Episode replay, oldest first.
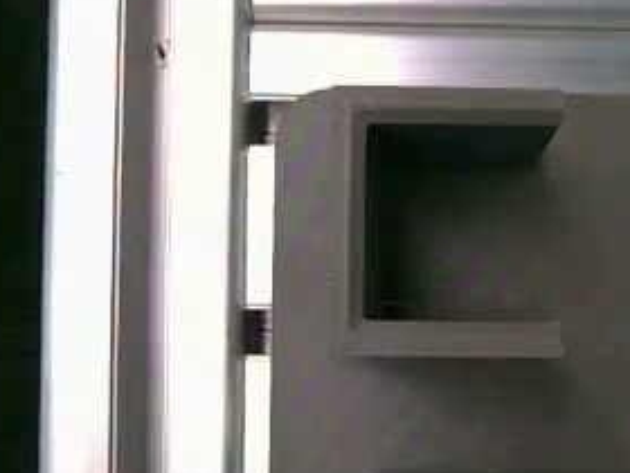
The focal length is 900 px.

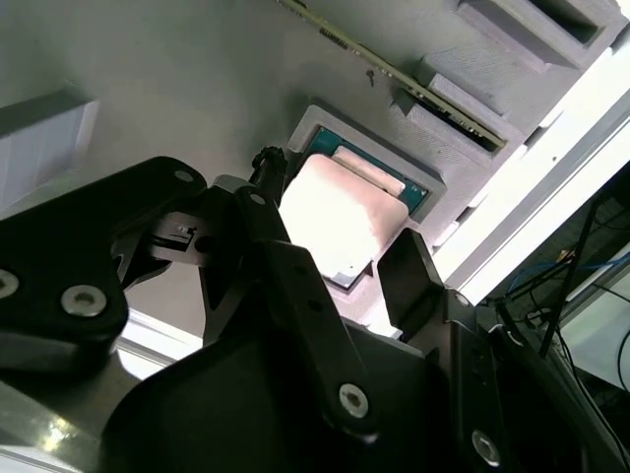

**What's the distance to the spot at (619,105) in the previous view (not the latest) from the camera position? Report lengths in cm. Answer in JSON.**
{"value_cm": 16.2}

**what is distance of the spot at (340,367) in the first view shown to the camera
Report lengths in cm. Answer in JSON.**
{"value_cm": 16.5}

